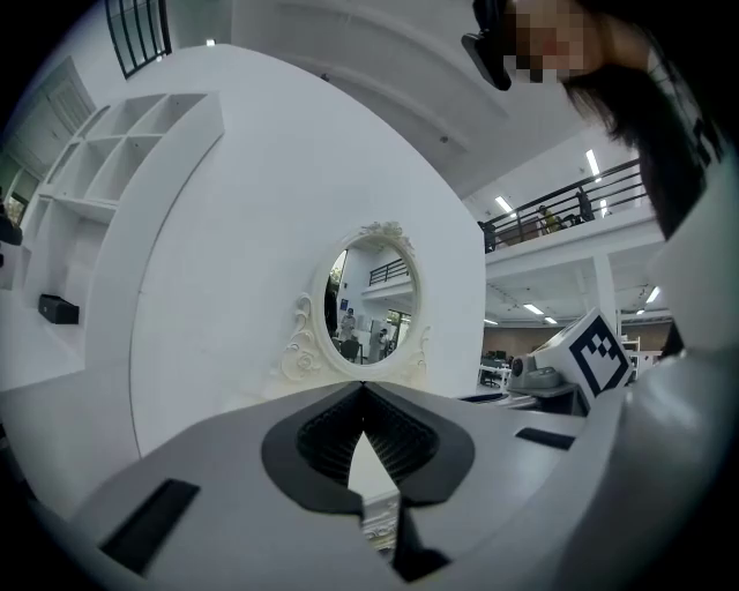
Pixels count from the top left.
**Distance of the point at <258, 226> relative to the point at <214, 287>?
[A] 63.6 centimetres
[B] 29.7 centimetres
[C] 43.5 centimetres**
B

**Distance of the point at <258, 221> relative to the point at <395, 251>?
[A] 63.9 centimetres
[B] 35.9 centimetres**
A

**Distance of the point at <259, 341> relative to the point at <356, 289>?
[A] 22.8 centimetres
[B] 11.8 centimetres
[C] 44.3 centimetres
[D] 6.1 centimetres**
C

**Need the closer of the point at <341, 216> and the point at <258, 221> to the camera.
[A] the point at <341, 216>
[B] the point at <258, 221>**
B

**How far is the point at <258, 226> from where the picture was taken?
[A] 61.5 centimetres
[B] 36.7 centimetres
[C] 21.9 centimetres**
A

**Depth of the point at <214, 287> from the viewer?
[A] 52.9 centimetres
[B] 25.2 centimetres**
A

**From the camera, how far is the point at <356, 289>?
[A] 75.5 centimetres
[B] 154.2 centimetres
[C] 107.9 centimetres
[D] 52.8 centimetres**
A

